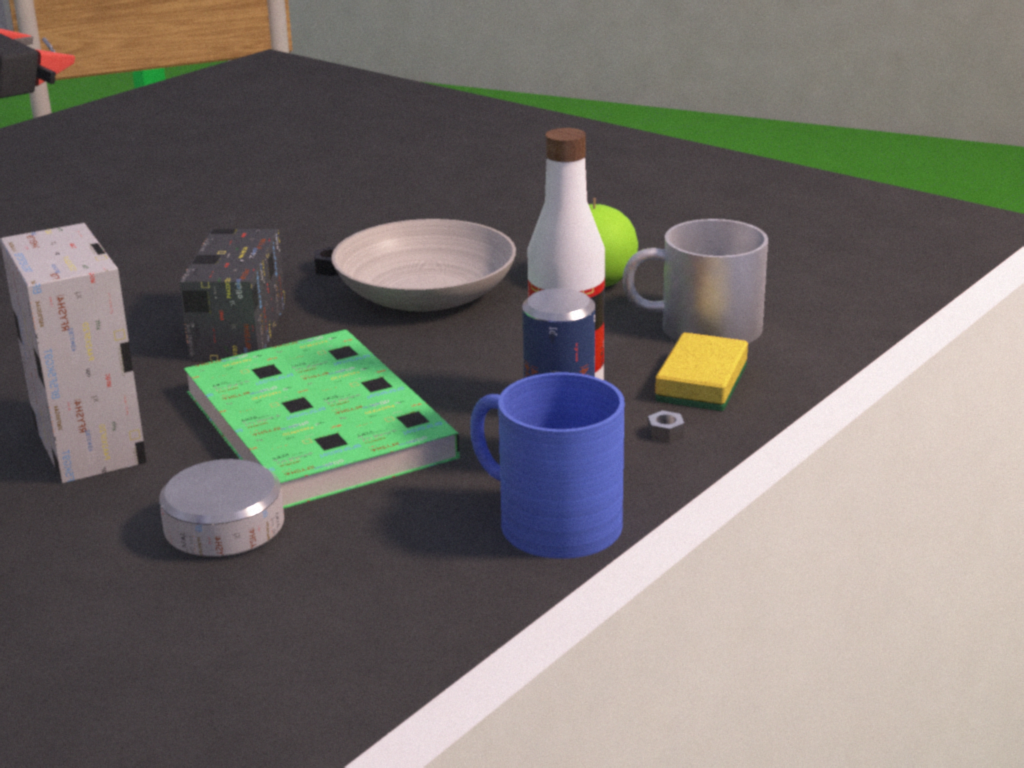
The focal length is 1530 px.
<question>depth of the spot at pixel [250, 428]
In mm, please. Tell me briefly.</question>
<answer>About 1182 mm.</answer>
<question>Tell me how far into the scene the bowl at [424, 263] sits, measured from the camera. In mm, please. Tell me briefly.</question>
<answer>Around 1505 mm.</answer>
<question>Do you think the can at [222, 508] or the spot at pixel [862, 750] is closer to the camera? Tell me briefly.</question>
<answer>The spot at pixel [862, 750] is closer to the camera.</answer>
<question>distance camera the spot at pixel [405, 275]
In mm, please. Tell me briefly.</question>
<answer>It's about 1490 mm away.</answer>
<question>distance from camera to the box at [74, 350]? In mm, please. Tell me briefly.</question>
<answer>I'd say 1119 mm.</answer>
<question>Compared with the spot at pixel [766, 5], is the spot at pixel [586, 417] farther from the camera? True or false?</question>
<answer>False</answer>
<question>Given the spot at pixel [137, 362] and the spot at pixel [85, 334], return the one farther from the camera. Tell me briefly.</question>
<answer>Probably the spot at pixel [137, 362].</answer>
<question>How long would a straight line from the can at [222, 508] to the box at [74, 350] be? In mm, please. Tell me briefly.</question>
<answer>Just about 175 mm.</answer>
